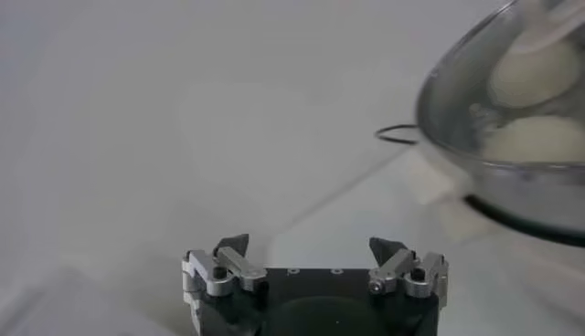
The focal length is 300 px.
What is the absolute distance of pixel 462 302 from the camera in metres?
0.352

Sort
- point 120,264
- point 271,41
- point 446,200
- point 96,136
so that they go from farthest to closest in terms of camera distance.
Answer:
point 120,264 > point 96,136 > point 271,41 > point 446,200

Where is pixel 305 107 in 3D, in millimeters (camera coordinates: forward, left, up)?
(614, -23, 127)

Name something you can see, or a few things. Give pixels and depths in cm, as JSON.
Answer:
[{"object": "steamer", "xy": [512, 173], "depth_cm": 18.8}]

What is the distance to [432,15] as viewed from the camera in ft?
1.747

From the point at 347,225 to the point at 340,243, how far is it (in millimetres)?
43

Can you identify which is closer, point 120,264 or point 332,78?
point 332,78

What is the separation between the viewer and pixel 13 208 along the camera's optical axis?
67.6 centimetres

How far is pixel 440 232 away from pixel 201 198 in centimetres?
50.8

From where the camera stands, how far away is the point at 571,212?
182 millimetres

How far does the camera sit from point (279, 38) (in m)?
0.551

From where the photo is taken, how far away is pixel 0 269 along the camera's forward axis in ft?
1.939

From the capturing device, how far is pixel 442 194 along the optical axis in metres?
0.496

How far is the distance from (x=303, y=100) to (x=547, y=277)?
18.35 inches

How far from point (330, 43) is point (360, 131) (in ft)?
0.626

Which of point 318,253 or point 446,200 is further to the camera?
point 318,253

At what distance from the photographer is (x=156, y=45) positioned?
1.793 ft

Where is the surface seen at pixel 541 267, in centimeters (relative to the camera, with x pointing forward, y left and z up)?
(25.0, -20.7, -8.2)
